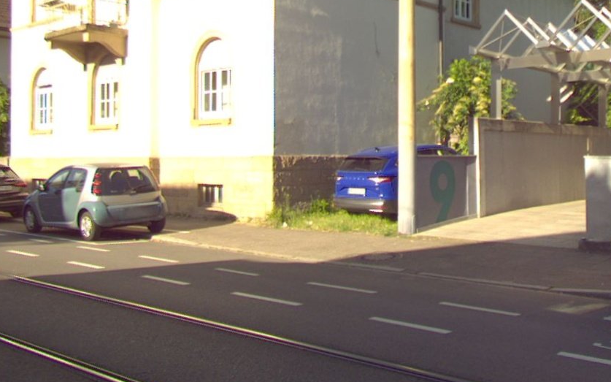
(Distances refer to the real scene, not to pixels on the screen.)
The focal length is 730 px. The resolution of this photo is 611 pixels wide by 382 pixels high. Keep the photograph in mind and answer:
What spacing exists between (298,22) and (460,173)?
5228 mm

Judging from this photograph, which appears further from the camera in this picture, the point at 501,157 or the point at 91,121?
the point at 91,121

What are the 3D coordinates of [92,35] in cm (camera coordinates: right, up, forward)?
(-544, 392, 1921)

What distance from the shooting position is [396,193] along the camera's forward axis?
13550 mm

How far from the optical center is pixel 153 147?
63.3ft

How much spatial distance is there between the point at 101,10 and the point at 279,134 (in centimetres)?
795

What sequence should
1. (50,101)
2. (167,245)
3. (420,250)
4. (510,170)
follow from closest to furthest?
(420,250) < (167,245) < (510,170) < (50,101)

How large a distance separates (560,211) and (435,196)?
4.19 meters

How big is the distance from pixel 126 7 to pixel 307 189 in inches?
288

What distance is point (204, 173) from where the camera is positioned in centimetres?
1794

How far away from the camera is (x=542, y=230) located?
13502 millimetres

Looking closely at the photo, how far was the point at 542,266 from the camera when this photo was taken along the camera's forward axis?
1032 cm

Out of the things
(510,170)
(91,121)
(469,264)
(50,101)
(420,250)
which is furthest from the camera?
(50,101)

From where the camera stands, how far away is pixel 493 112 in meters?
18.9

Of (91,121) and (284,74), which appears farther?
(91,121)

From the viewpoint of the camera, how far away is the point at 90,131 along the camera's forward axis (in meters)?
21.0

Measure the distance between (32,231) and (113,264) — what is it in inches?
221

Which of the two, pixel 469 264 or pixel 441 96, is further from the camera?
pixel 441 96

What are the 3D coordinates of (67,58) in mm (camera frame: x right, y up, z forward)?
(-6649, 3665, 21079)

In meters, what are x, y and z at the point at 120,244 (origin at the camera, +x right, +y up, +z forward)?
(-3.70, -1.02, 15.30)

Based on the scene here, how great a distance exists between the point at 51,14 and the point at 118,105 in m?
3.27

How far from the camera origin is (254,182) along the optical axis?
16689 mm

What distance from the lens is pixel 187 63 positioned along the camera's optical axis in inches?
726
